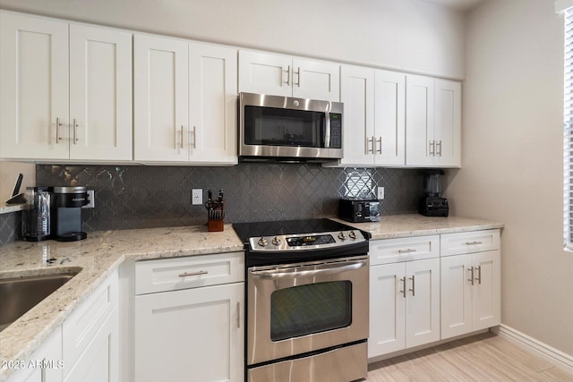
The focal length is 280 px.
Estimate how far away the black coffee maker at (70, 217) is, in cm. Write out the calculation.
Edges: (70, 186), (70, 241)
Actual size ≈ 32.9 cm
Size in pixels = 241 - 186 = 55 px
Depth = focal length · actual size / size in pixels = 280 · 32.9 / 55 = 167.5 cm
